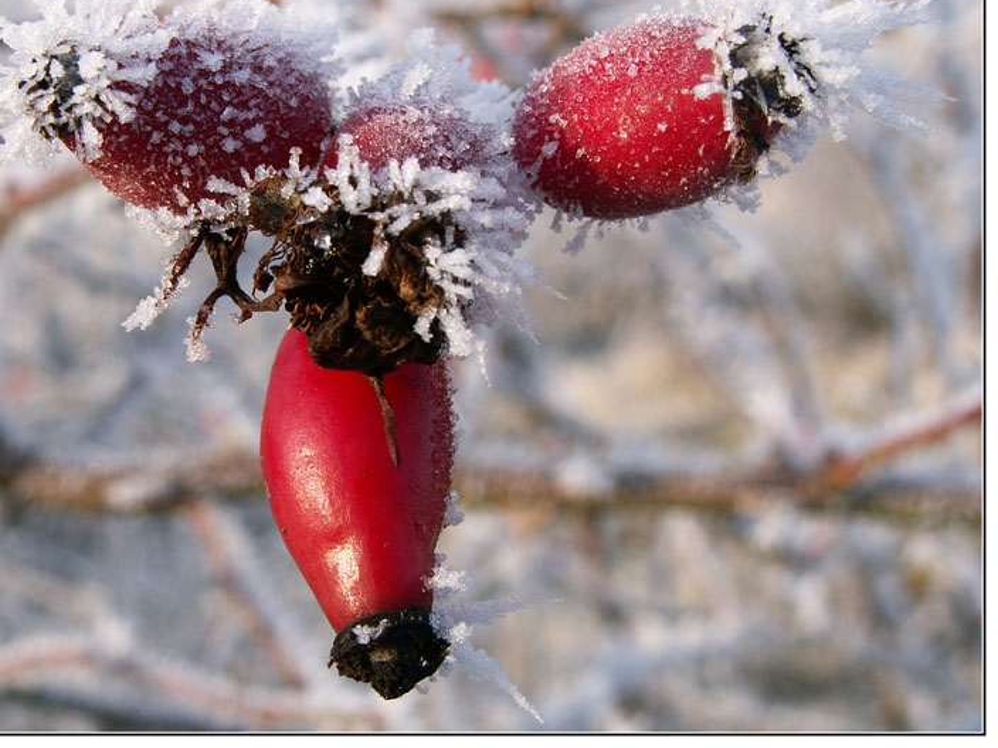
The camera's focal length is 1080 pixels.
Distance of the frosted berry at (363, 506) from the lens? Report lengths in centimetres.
about 5.4cm
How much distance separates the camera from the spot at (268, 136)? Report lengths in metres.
about 0.054m
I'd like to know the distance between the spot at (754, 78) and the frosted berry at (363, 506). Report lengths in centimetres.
about 2.8cm
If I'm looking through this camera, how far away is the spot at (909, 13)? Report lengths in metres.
about 0.052m
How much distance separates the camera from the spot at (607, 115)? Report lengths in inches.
about 2.1in
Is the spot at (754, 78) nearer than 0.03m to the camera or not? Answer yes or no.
no
